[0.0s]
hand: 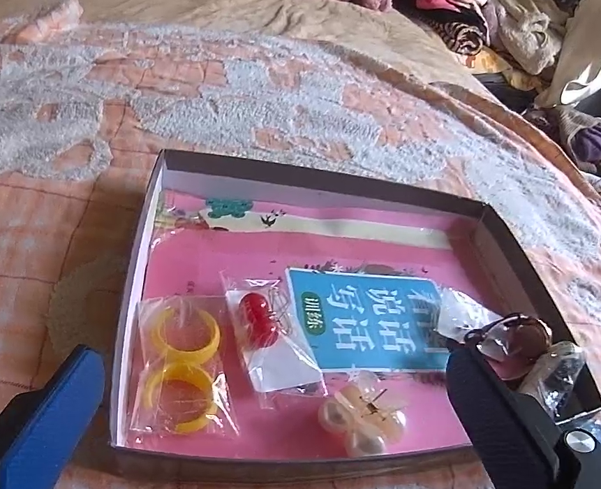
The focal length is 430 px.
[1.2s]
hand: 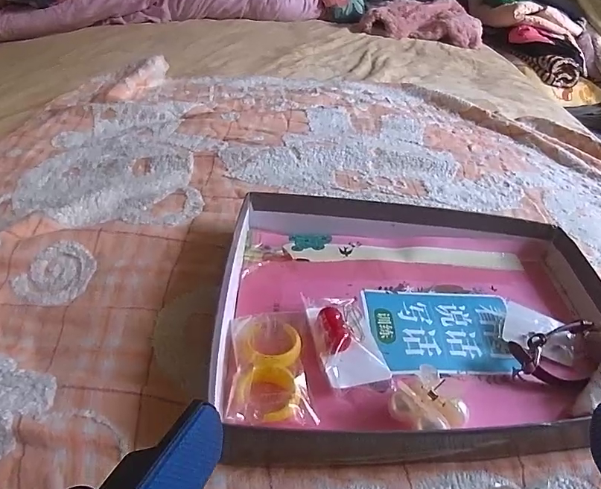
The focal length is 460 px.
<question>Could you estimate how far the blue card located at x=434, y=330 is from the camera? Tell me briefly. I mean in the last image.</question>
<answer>Approximately 317 millimeters.</answer>
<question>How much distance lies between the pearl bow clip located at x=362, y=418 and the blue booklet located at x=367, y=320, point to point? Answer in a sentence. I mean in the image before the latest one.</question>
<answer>I get 89 millimeters.</answer>
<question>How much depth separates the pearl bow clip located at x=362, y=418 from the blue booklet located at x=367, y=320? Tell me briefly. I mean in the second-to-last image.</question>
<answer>Close to 81 millimeters.</answer>
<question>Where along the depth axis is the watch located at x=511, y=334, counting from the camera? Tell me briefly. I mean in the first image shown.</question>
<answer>Roughly 292 millimeters.</answer>
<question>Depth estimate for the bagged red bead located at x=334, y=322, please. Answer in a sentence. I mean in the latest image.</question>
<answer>Its depth is about 292 millimeters.</answer>
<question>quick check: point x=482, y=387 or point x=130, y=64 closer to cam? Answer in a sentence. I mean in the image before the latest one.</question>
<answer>Point x=482, y=387 sits closer.</answer>
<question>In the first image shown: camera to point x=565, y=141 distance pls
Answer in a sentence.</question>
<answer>I'd estimate 1349 millimeters.</answer>
